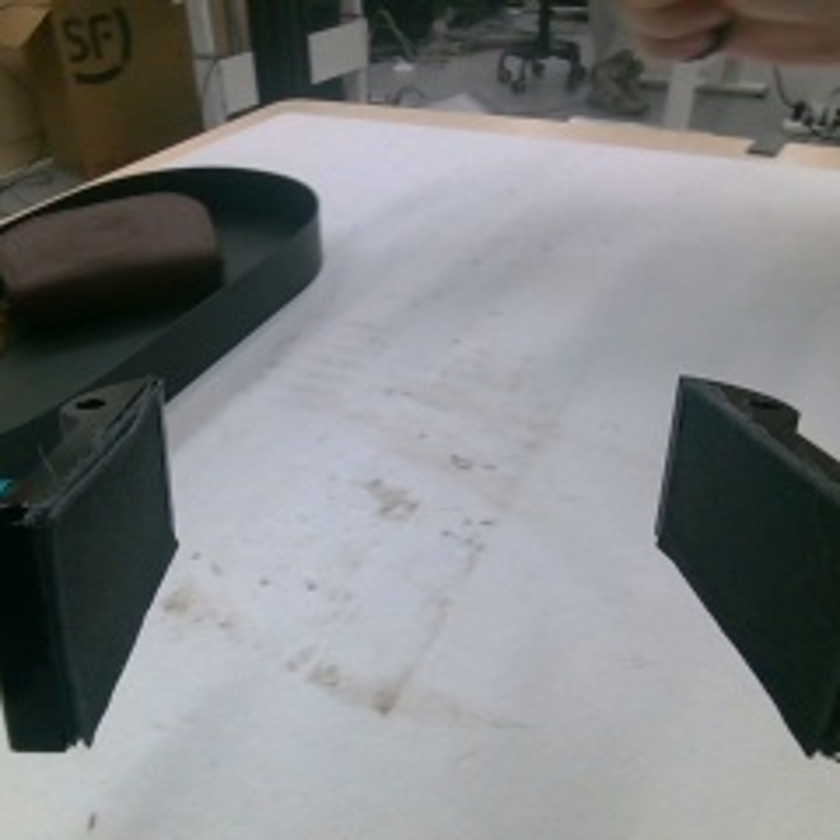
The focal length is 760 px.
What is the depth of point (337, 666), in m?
0.202
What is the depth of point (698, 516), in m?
0.102
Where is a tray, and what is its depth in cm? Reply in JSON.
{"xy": [187, 330], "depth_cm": 30.8}
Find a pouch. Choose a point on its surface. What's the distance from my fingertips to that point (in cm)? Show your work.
Where the fingertips would meet: at (415, 470), depth: about 11.4 cm
Pouch: at (106, 253), depth: about 36.4 cm
Ahead = object depth - fingertip depth = 36.4 - 11.4 = 25.0 cm
Right of the fingertips: about -12.6 cm
Down from the fingertips: about -8.7 cm
Straight-line distance = sqrt(ahead^2 + right^2 + down^2) = sqrt(25.0^2 + (-12.6)^2 + (-8.7)^2) = 29.3 cm
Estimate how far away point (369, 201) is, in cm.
48.3
